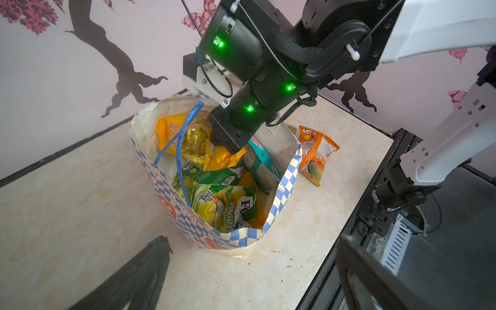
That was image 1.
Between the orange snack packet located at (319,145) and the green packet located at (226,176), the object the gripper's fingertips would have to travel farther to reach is the orange snack packet.
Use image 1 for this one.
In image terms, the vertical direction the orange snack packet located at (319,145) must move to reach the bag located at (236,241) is down.
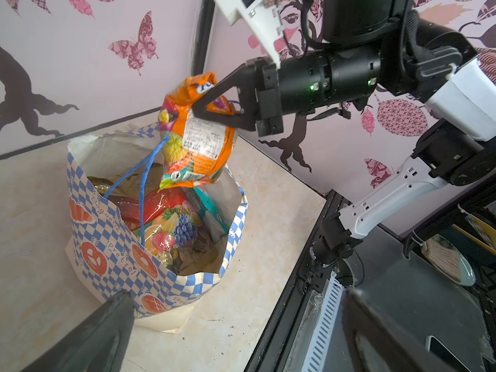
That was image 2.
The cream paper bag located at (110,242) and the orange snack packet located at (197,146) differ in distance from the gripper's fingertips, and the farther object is the cream paper bag.
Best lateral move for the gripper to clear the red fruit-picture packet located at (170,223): right.
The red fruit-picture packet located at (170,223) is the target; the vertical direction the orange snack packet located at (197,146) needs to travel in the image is down.
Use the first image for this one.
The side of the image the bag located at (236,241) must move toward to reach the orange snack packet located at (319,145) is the right.
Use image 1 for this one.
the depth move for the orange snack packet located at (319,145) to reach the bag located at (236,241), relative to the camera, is closer
